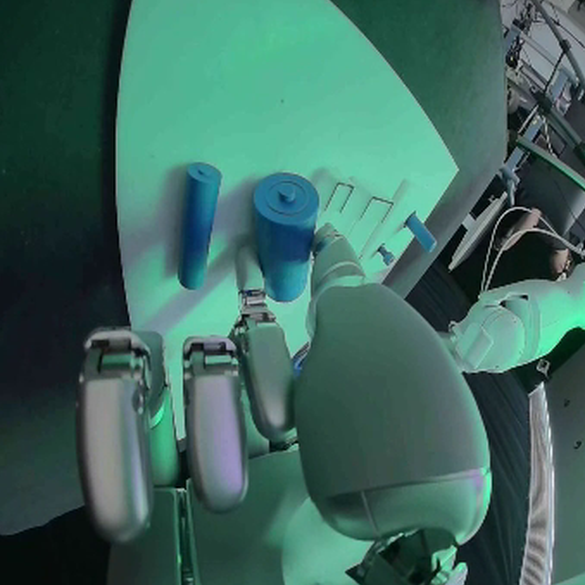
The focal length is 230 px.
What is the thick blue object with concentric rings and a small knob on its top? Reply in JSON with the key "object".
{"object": "blue cylinder"}
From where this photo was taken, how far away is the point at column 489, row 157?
34.9 centimetres
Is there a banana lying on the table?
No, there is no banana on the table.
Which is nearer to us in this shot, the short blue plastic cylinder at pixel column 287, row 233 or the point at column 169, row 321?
The short blue plastic cylinder at pixel column 287, row 233
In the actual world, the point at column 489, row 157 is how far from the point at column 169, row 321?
58.7 centimetres
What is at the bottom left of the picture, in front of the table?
Metallic robot fingers
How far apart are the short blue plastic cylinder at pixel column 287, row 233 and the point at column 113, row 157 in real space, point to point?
7.9 centimetres
